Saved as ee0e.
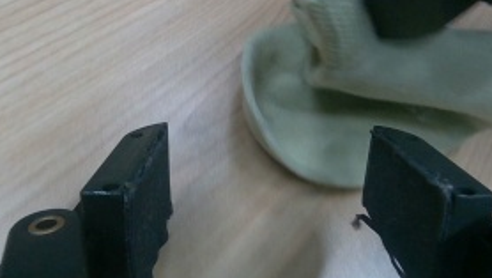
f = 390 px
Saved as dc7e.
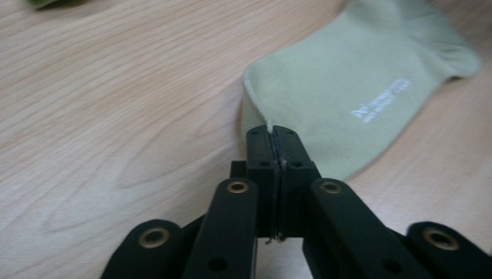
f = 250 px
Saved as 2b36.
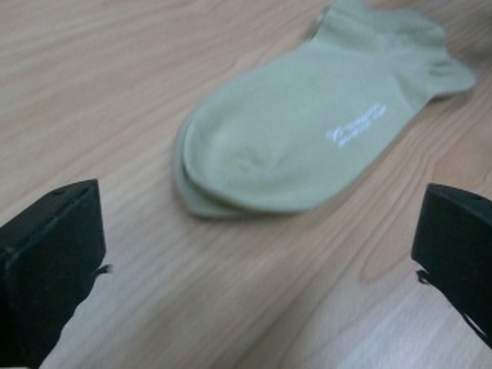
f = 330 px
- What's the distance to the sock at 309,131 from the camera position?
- 0.171 metres
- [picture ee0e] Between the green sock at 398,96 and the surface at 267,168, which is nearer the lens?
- the green sock at 398,96
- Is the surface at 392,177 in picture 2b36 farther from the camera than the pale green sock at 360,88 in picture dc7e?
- yes
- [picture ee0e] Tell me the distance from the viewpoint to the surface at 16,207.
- 0.101 metres
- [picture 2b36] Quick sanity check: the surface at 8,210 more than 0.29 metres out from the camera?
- no
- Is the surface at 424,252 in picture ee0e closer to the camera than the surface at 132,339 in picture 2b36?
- yes
